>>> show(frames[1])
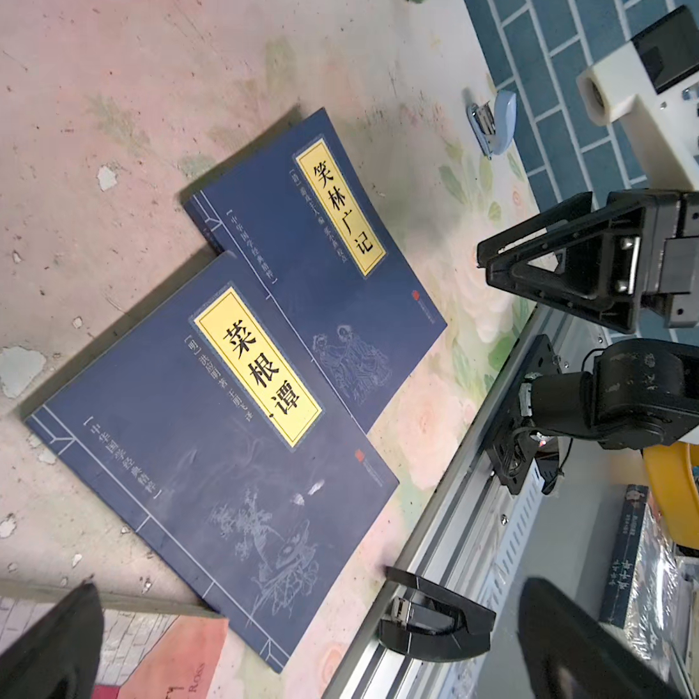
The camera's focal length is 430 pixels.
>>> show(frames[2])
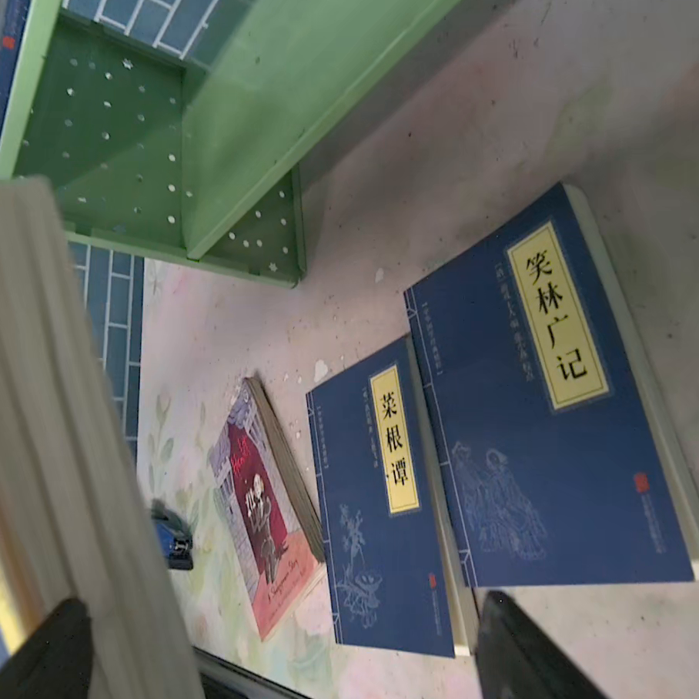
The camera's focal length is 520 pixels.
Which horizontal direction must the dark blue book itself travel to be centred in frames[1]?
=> right
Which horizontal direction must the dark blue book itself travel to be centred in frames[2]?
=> left
